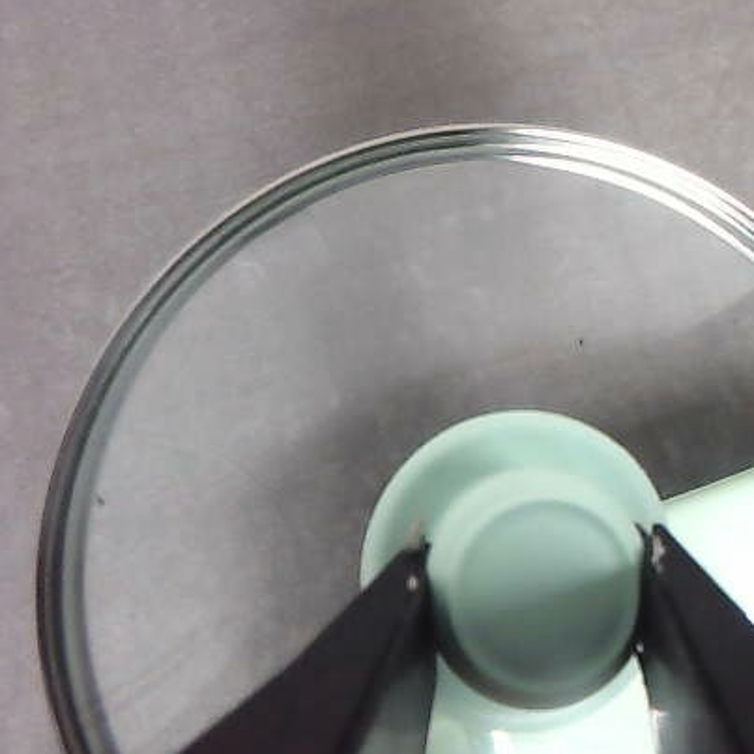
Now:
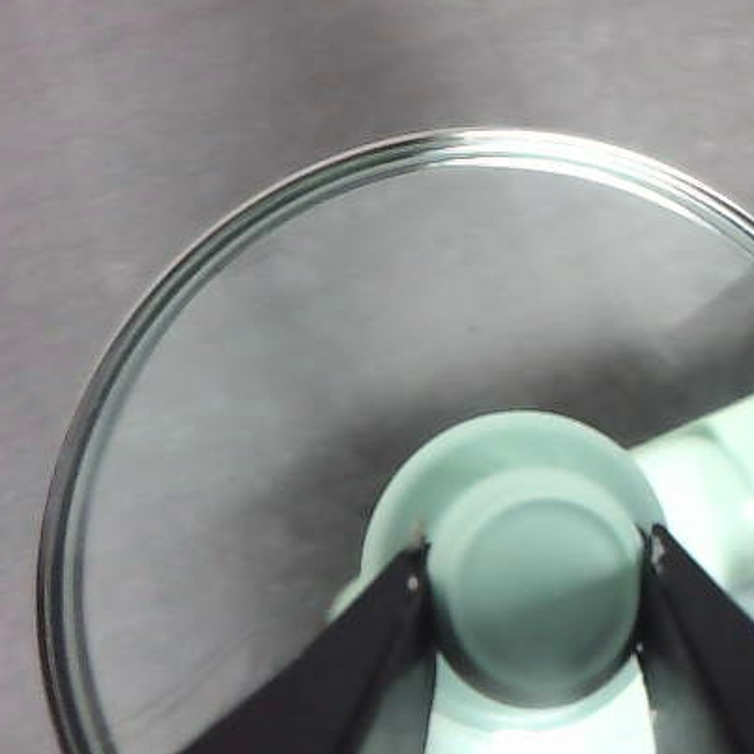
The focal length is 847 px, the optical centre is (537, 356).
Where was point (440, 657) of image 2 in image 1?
moved
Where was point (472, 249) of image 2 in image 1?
[583, 263]
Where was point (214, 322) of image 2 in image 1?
[331, 323]
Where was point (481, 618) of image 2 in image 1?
moved
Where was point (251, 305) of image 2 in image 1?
[367, 308]
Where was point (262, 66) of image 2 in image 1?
[386, 75]
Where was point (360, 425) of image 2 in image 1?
hidden
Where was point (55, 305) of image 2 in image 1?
hidden
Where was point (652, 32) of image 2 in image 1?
out of view
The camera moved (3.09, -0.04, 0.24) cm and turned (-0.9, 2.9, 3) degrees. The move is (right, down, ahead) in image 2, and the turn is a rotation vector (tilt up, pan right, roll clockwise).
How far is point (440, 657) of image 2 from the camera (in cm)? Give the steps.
In image 1: it moved, so can't triangulate
Depth by eye ~ 10.9 cm
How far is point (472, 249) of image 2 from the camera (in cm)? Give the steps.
In image 1: (583, 263)
Lens distortion: small
With the camera's turn undone = (583, 263) rotated by (0.9, -2.9, -3) degrees = (535, 248)
Disparity in x = 535 - 472 = 63 px
Pixels from centre = 535 - 537 = -2 px
Depth = (focal length * move right - pixels from centre * move ahead) / disparity = (847 * 3.09 - (-2) * 0.24) / 63 = (2617.23 - (-0.48)) / 63 = 2617.71 / 63 = 41.6 cm
